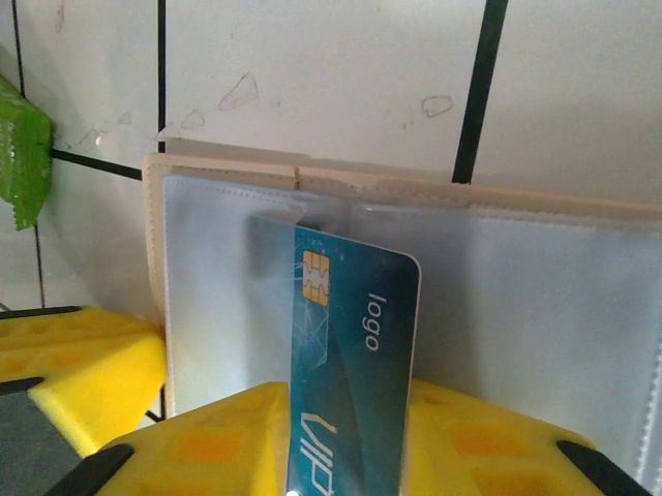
Input: Would the hand remain short of the green packet following a 7.6 centimeters forward move along its axis? Write 1 for yes and 0 for no.
Output: 1
Input: I need to line up with the blue card marked VIP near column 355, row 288. How far sideways (centimeters)? Leave out the unit. Positive means left.
Output: -0.3
Input: To have my jaws aim straight at the green packet, which way in my camera view: up or down?
Output: up
Input: Does the end effector need a leftward or rightward shift to align with the green packet?
Output: left
